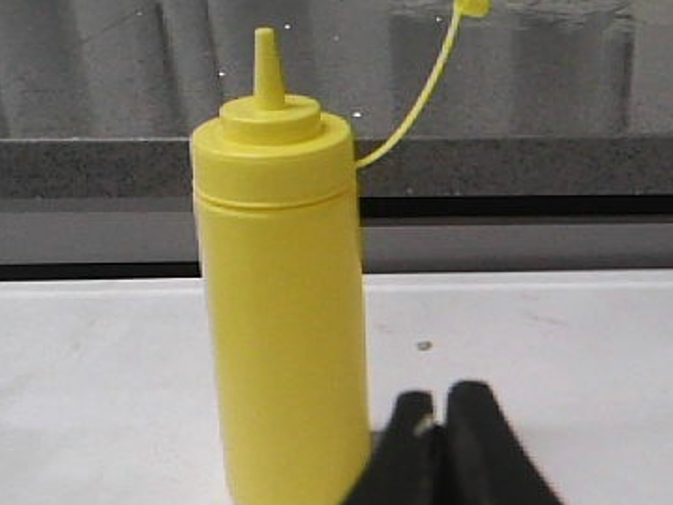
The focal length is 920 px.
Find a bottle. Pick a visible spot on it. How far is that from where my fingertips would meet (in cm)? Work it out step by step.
Where the fingertips would meet: pixel (465, 457), depth: about 11.7 cm
Bottle: pixel (274, 168), depth: about 32.9 cm
Ahead = object depth - fingertip depth = 32.9 - 11.7 = 21.2 cm
Right of the fingertips: about -6.3 cm
Down from the fingertips: about -4.5 cm
Distance = sqrt(ahead^2 + right^2 + down^2) = sqrt(21.2^2 + (-6.3)^2 + (-4.5)^2) = 22.6 cm
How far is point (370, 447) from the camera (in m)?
0.409
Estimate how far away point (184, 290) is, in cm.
58.7
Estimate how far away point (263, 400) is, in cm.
36.1
